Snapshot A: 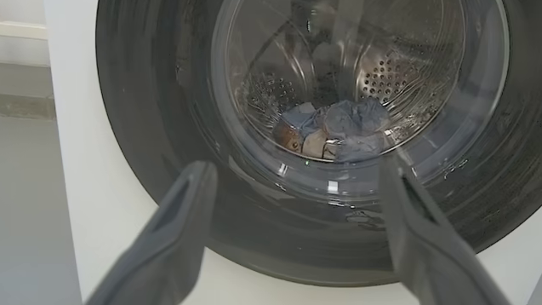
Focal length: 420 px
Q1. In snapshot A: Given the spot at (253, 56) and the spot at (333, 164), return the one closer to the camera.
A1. spot at (253, 56)

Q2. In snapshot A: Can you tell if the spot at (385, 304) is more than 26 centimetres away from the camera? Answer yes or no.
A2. yes

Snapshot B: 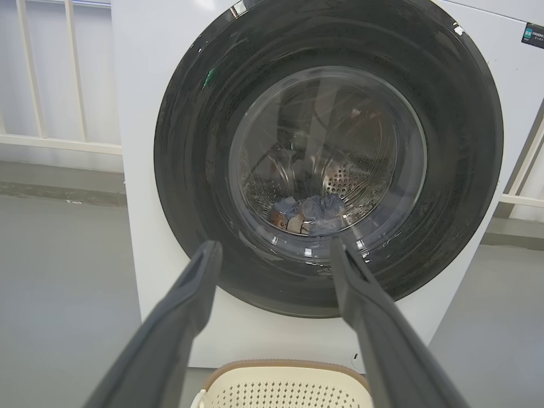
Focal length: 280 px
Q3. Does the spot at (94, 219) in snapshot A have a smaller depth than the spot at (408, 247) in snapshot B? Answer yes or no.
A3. no

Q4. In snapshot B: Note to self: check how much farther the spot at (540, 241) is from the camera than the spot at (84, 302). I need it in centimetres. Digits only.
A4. 42.9

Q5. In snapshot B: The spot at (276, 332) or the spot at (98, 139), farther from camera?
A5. spot at (98, 139)

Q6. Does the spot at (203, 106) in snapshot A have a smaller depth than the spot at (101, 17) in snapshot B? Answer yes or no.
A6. yes

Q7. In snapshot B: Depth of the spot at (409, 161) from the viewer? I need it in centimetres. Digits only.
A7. 39.4

